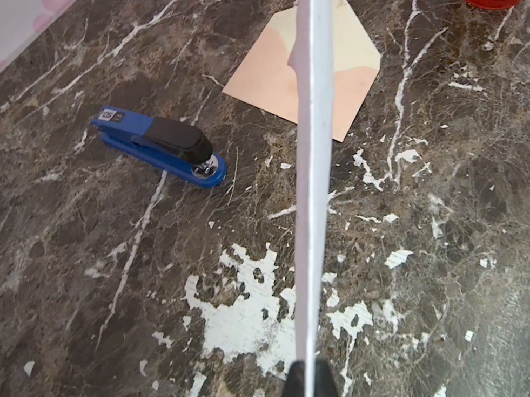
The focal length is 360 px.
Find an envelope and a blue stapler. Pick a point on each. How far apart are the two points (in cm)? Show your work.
Envelope: pixel (261, 83), depth ≈ 44.4 cm
Blue stapler: pixel (167, 143), depth ≈ 34.5 cm
Gap across the image ≈ 10.8 cm
Depth gap = 44.4 − 34.5 = 9.9 cm
Total distance = √(gap across the image² + depth gap²) = √(10.8² + 9.9²) = 14.7 cm
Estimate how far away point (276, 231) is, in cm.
36.2
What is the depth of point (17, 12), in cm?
50.3
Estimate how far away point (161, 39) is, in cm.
48.8
